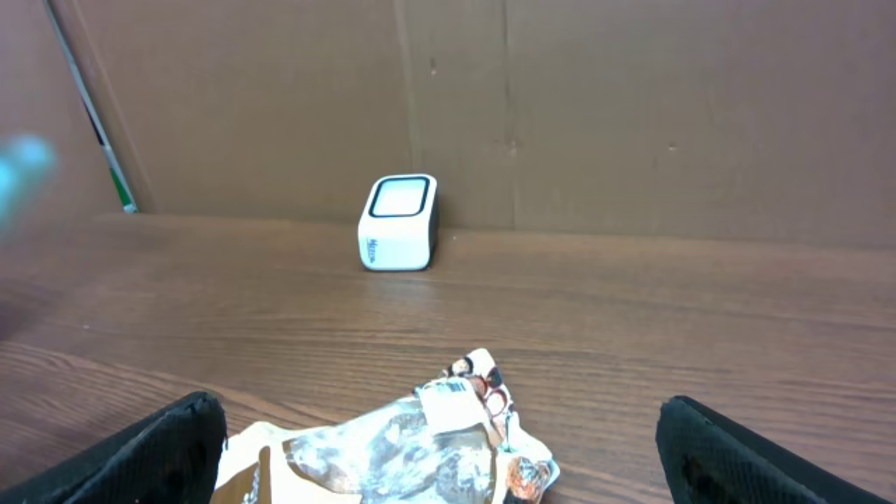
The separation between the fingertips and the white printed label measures two hundred twenty-six millimetres.
